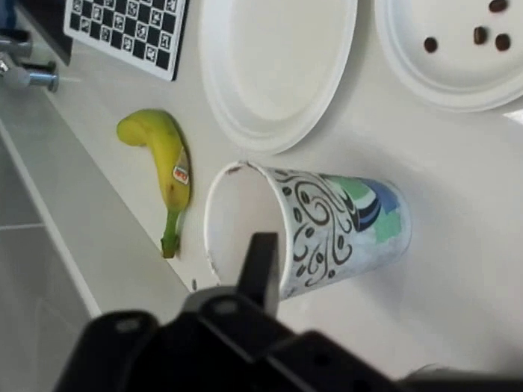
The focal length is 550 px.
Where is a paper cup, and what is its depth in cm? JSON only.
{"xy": [338, 216], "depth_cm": 31.4}
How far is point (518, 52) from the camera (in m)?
0.30
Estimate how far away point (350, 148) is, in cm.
40.7
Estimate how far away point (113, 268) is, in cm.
61.5
